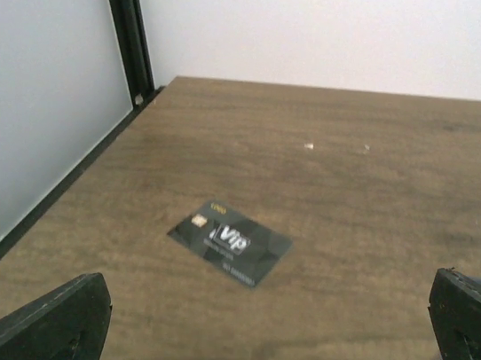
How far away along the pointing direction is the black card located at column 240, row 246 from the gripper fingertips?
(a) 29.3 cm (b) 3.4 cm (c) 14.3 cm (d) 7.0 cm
c
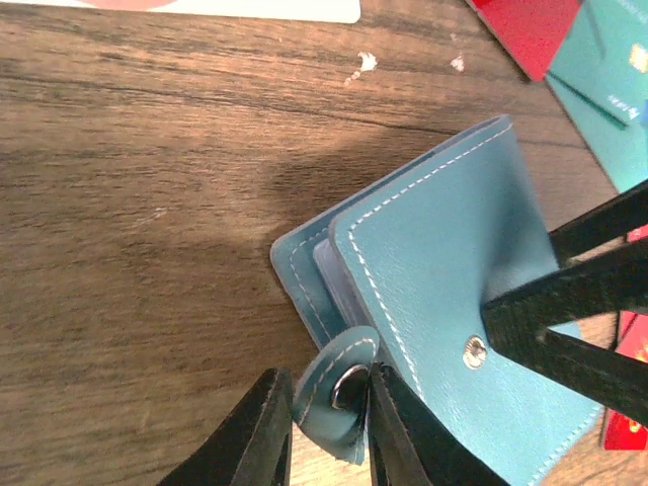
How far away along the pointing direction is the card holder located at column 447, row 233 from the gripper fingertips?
2.2 cm
